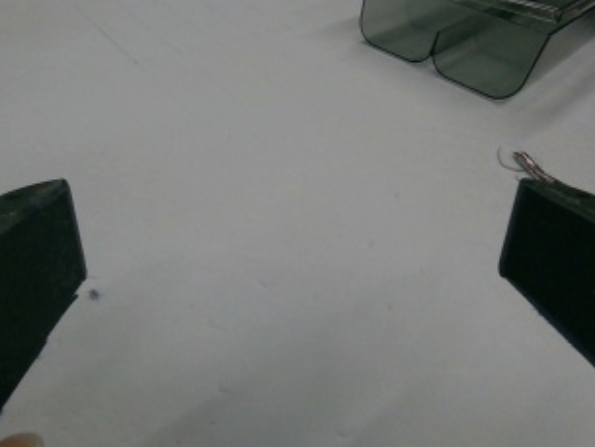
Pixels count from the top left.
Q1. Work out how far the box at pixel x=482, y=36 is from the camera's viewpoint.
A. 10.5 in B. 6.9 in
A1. A

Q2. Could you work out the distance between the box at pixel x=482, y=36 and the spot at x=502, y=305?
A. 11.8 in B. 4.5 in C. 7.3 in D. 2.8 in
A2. C

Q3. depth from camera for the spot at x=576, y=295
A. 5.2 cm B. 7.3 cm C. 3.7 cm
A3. B

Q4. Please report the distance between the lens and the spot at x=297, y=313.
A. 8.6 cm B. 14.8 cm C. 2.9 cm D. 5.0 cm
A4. B

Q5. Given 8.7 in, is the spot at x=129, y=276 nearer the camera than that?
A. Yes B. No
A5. A

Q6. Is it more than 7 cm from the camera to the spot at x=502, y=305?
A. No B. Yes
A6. B

